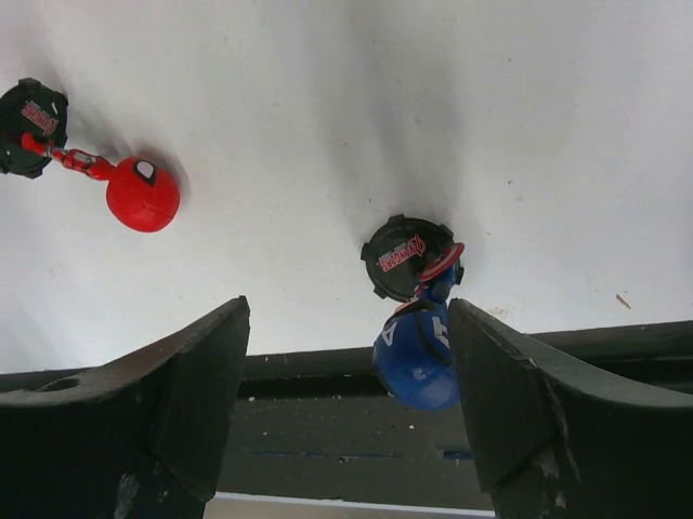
Input: Tell me whether the surface at (408, 157) is closer to the camera than the surface at (633, 26). (yes/no)
Output: No.
Input: checking depth order, the surface at (341, 252) or the surface at (112, 303) nearer the camera?
Output: surface at (341, 252)
Input: which is deeper the surface at (470, 152) or the surface at (41, 123)
Output: surface at (41, 123)
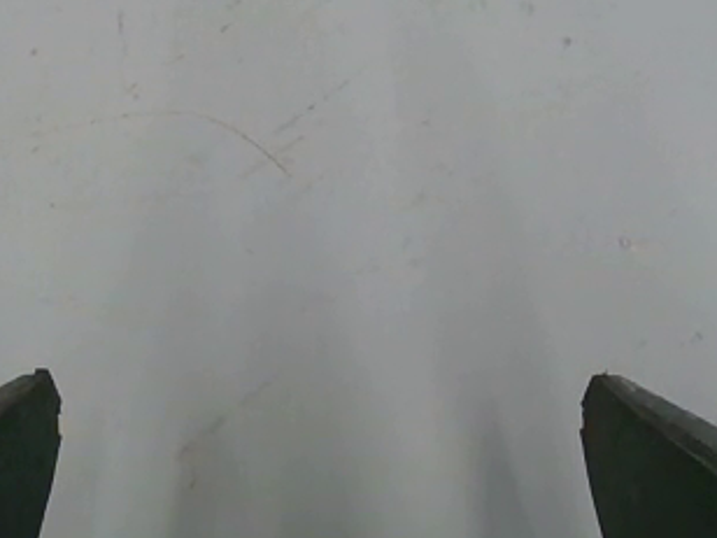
Input: Tell me whether the surface at (10, 159) is closer to the camera than the surface at (382, 508). (yes/no)
Output: No.
Input: checking depth order, the surface at (371, 404) or the surface at (219, 173) nearer the camera?
Output: surface at (371, 404)
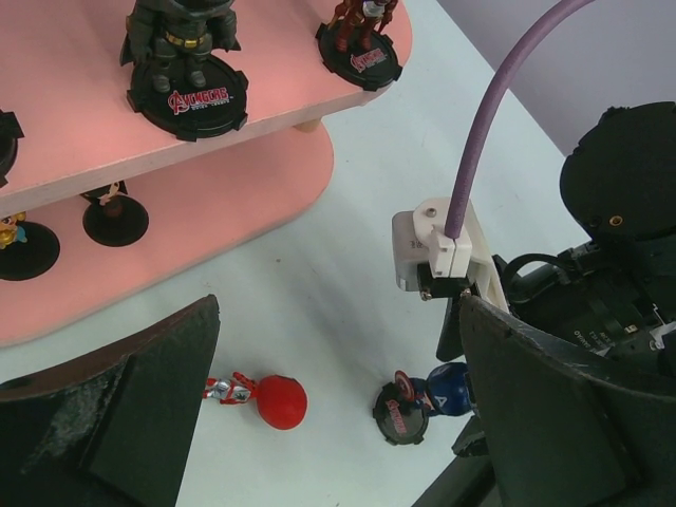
Input: Tell me whether the surface at (164, 133) is closer to the camera than the surface at (435, 414). (yes/no)
Output: Yes.
Input: checking depth order, the surface at (144, 270) or the surface at (490, 391) nearer the camera?
Output: surface at (490, 391)
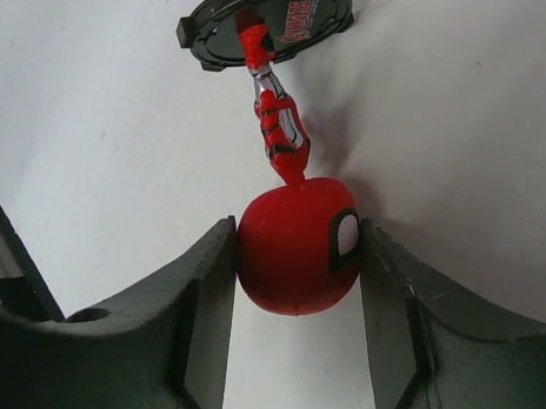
Input: Tell me whether the surface at (208, 203) is closer to the camera than the surface at (394, 319). (yes/no)
Output: No.
Input: checking depth order, the surface at (151, 138) or the surface at (47, 189) nearer the camera?
Output: surface at (151, 138)
